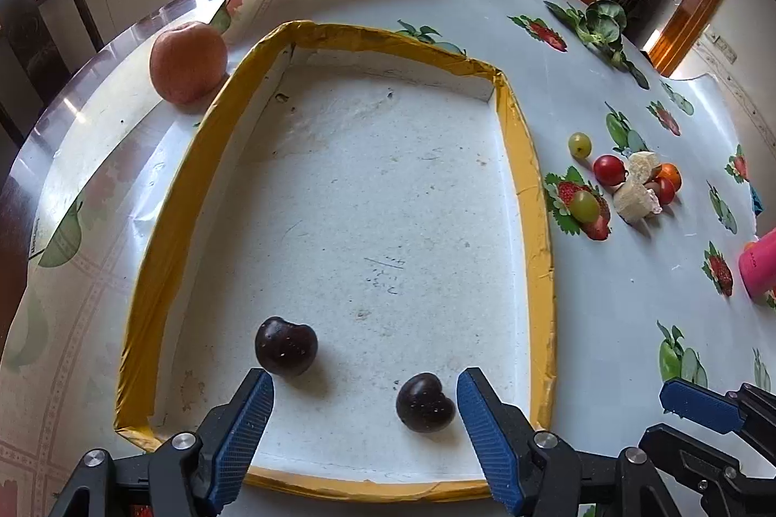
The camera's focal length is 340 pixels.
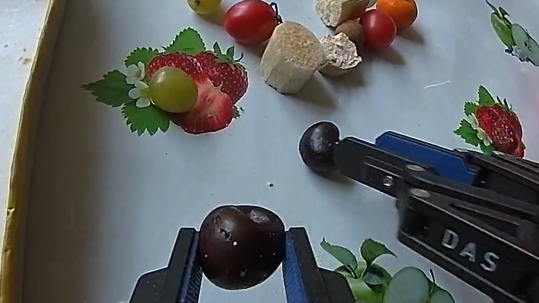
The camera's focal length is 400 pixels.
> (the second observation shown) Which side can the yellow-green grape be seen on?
left
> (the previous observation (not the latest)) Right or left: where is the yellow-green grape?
right
